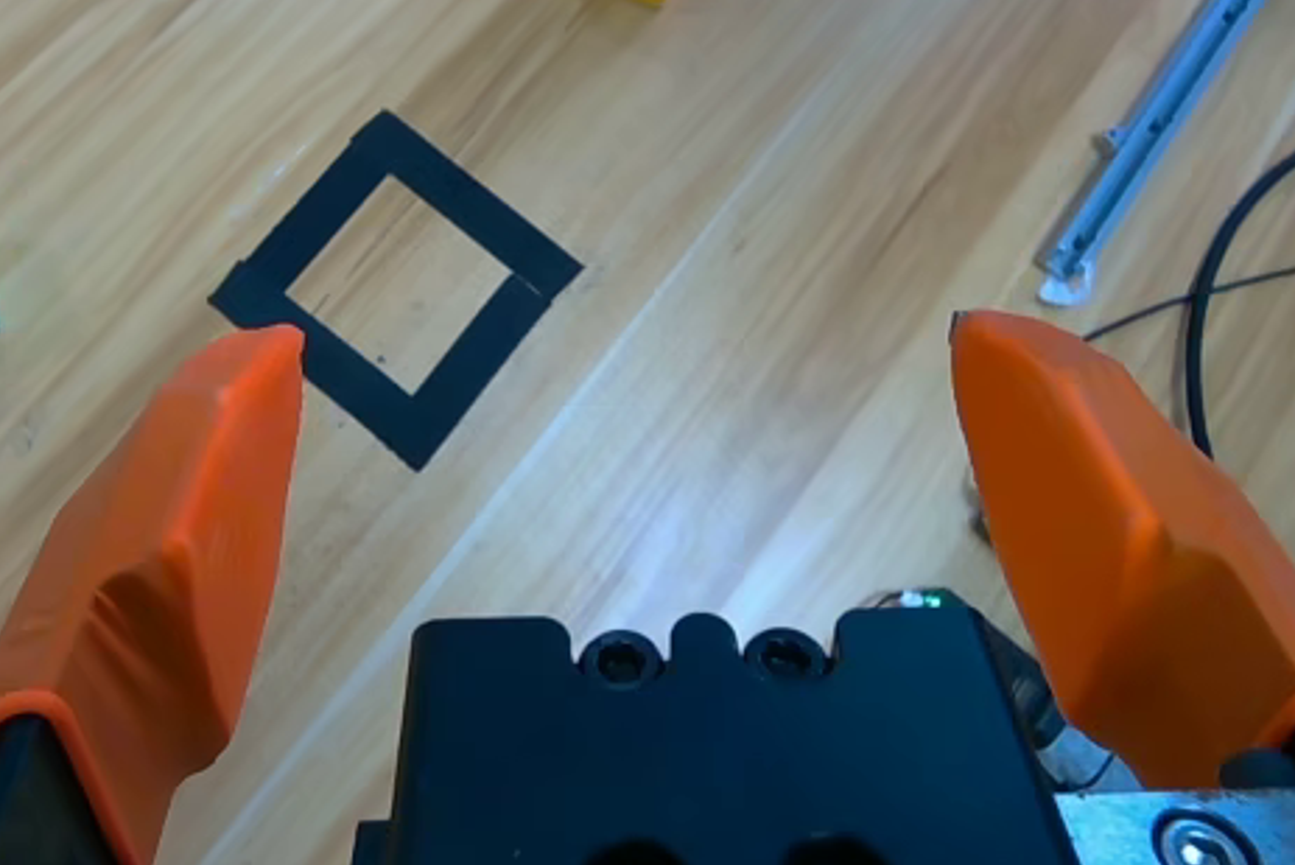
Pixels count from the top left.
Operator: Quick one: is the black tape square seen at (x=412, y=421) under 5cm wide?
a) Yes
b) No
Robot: b
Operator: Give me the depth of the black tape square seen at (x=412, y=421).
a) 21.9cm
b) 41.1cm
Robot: b
